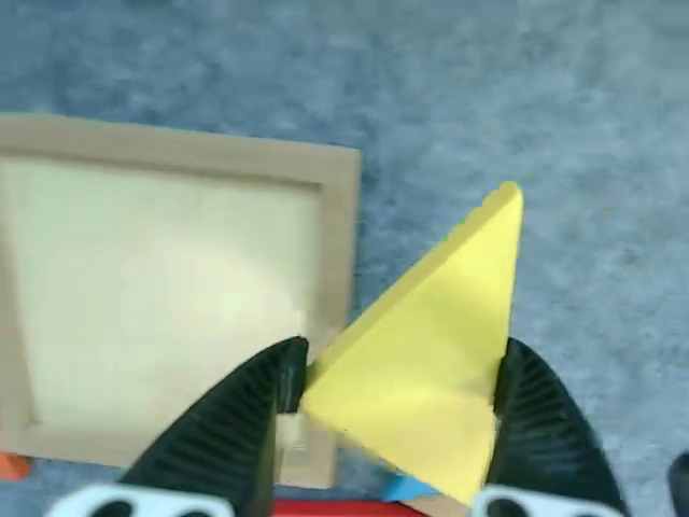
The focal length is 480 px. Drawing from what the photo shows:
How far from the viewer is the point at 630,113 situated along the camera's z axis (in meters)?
0.140

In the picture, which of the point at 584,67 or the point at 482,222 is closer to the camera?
the point at 482,222

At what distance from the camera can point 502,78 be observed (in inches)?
5.43

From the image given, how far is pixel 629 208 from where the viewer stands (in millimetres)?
148

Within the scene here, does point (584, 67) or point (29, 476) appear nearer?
point (584, 67)

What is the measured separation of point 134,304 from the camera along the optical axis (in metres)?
0.160

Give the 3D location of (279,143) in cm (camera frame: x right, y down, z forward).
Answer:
(-2.2, -3.3, 13.9)

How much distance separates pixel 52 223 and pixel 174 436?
0.102 meters

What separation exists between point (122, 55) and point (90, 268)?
66mm

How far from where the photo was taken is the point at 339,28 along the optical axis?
13.5cm

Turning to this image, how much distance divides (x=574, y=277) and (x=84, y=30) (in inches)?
6.43

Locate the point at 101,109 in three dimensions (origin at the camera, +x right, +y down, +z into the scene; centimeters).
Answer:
(-7.5, -4.4, 14.4)

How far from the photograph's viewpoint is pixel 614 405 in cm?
16.8

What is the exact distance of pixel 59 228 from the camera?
153mm

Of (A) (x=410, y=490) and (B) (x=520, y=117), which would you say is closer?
(B) (x=520, y=117)

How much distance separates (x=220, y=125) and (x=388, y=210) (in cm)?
5.6

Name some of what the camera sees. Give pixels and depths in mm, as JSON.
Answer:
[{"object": "yellow triangle", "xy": [431, 357], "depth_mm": 111}]

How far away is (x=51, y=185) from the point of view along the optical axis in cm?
14.9
